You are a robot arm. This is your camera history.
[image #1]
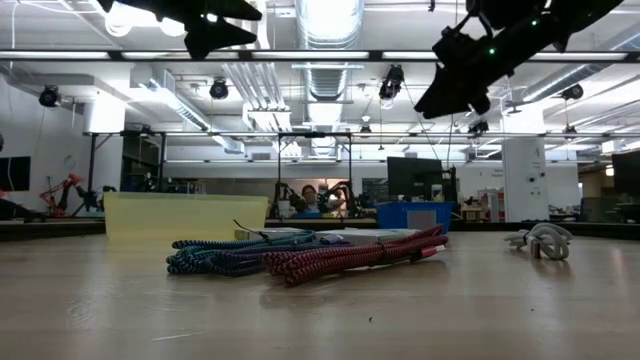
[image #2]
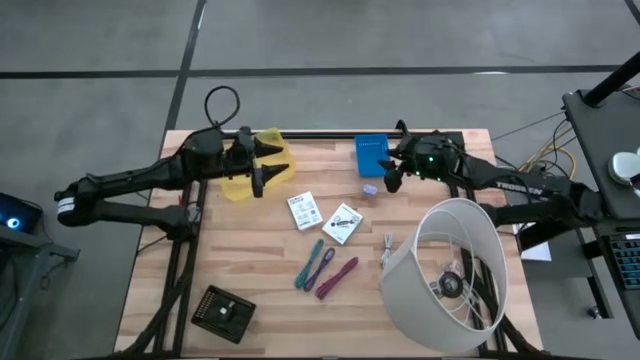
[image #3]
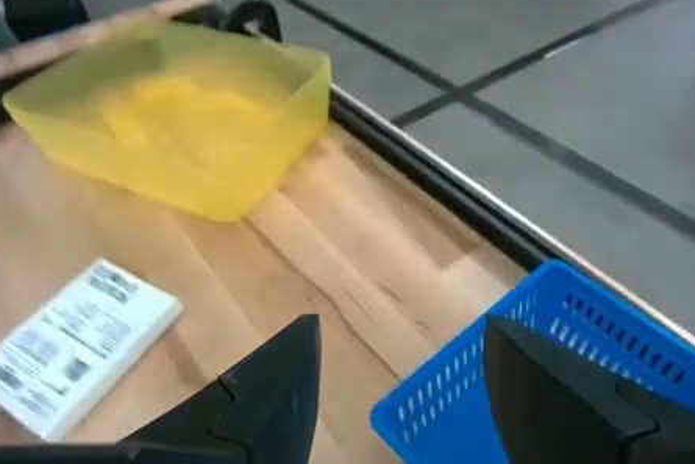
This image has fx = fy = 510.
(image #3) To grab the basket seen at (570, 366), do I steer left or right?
right

